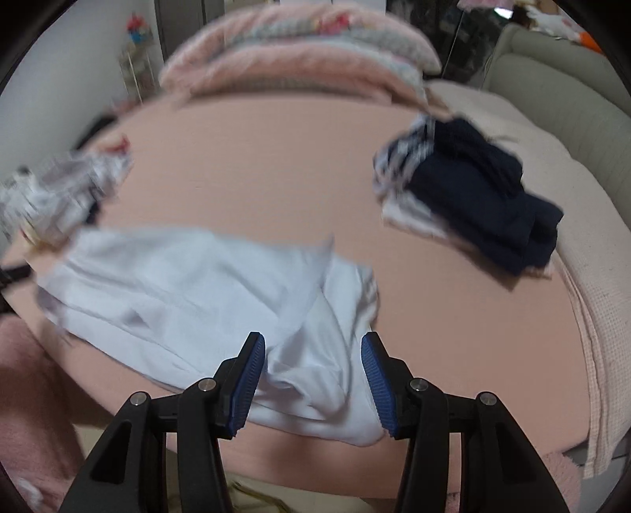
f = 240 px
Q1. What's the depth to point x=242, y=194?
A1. about 30.4 centimetres

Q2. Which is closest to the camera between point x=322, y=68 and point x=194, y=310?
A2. point x=194, y=310

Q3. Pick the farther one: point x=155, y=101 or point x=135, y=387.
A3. point x=155, y=101

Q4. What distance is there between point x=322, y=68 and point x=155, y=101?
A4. about 80.5 centimetres

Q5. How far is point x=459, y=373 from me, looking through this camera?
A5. about 17.7 centimetres

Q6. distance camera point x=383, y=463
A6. about 14.1 centimetres

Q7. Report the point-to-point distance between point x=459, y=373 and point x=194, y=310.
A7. about 24.4 centimetres

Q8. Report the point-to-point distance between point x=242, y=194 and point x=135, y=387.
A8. about 26.3 centimetres

